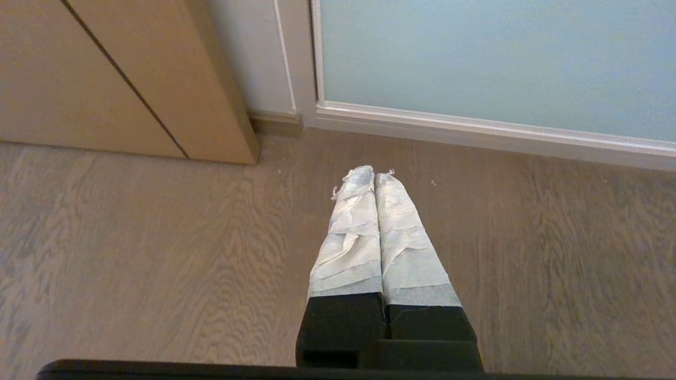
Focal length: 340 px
> Find the depth of the floor located at column 158, row 238. Write NOT_FOUND for anything that's not in the picture.
Approximately 30 inches.
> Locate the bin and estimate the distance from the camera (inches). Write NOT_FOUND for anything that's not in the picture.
NOT_FOUND
> Let me know the depth of the spot at pixel column 606, row 187.
Roughly 33 inches from the viewpoint.
